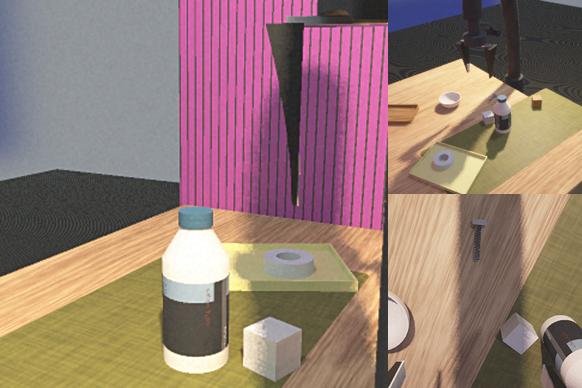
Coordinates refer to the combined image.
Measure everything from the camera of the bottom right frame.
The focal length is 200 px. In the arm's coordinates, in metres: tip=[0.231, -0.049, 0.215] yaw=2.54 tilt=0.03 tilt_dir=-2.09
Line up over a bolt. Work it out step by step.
Bolt: pixel (478, 236)
Where the gripper would land: (476, 291)
Offset right in the image: about 0.000 m
Offset up in the image: about 0.081 m
Image right, in the arm's axes = (cos(yaw), sin(yaw)) = (cos(2.54), sin(2.54)) = (-0.824, 0.566)
Image up, in the arm's axes = (-sin(yaw), cos(yaw)) = (-0.566, -0.824)
Move = offset right * image right + offset up * image up = 0.000 * (-0.824, 0.566) + 0.081 * (-0.566, -0.824) = (-0.046, -0.067) m
New position = tip + move = (0.231, -0.049) + (-0.046, -0.067) = (0.185, -0.116) m
Length of the move = sqrt((-0.046)^2 + (-0.067)^2) = 0.081 m
Lined up before the move (within 0.02 m)? 0.081 >= 0.02, so no
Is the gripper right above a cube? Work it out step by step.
Cube: pixel (518, 333)
Where the gripper would land: (476, 291)
Offset right in the image: about 0.060 m
Offset up in the image: about -0.047 m
Image right, in the arm's axes = (cos(yaw), sin(yaw)) = (cos(2.54), sin(2.54)) = (-0.824, 0.566)
Image up, in the arm's axes = (-sin(yaw), cos(yaw)) = (-0.566, -0.824)
Move = offset right * image right + offset up * image up = 0.060 * (-0.824, 0.566) + (-0.047) * (-0.566, -0.824) = (-0.023, 0.073) m
New position = tip + move = (0.231, -0.049) + (-0.023, 0.073) = (0.208, 0.024) m
Length of the move = sqrt((-0.023)^2 + 0.073^2) = 0.077 m
Lined up (within 0.02 m)? 0.077 >= 0.02, so no
